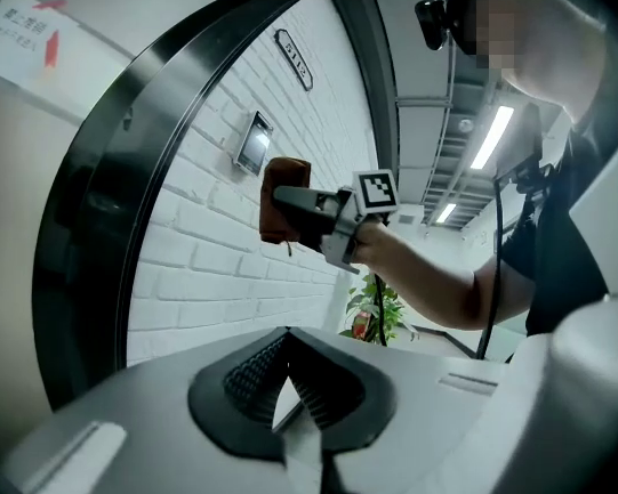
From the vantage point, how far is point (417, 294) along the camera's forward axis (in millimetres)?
262

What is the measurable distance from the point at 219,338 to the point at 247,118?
563 millimetres

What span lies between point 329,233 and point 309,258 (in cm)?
52.8

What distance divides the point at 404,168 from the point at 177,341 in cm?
361.3

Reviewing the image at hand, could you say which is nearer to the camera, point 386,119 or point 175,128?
point 175,128

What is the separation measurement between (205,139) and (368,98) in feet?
8.713

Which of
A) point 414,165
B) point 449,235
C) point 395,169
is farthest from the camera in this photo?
point 449,235

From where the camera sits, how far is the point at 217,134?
0.288 metres

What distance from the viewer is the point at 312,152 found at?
2.186ft

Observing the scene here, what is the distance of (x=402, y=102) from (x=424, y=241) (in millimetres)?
4965

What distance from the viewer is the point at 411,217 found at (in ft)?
13.142

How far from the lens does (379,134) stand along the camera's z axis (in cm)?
254.7

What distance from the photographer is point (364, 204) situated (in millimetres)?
236

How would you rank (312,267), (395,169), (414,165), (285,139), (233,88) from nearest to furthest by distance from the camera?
(233,88), (285,139), (312,267), (414,165), (395,169)

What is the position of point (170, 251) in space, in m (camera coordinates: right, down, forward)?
(-0.244, 0.009, 0.250)

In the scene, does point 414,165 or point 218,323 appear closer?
point 218,323

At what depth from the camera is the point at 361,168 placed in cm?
163.0

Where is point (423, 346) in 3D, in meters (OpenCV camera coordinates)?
(3.242, 2.745, 4.054)

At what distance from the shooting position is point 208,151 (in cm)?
28.0

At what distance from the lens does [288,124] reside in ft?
1.616

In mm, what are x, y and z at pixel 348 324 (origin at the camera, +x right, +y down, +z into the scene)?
(571, 1079, 2284)

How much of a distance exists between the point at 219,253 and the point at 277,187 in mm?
204

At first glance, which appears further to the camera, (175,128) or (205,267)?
(205,267)
